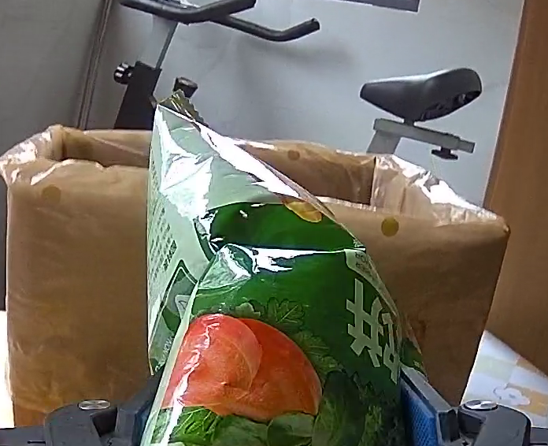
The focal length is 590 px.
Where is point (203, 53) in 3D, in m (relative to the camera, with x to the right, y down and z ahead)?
(-0.195, -0.466, 1.571)

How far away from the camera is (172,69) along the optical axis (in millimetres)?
1617

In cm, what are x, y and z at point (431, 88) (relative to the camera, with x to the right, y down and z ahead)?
(27.9, -24.0, 100.7)

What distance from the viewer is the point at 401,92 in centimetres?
107.1

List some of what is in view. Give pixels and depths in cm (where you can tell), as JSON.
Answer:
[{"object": "green chip bag", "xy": [273, 336]}, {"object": "open cardboard box", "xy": [60, 274], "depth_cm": 29.2}]

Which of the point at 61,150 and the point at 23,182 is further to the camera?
the point at 61,150

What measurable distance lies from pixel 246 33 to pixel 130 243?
1.325 meters

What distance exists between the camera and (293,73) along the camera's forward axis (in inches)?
58.34

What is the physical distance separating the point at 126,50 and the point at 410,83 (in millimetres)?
944

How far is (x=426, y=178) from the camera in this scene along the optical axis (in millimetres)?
443

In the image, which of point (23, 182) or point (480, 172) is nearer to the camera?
point (23, 182)

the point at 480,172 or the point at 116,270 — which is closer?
the point at 116,270

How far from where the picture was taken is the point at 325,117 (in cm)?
146.5

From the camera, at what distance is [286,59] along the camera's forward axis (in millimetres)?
1484

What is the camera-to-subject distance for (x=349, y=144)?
1.450 meters

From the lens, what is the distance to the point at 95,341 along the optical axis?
306mm

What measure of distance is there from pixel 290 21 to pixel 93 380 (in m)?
1.303

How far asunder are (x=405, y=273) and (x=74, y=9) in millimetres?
1523
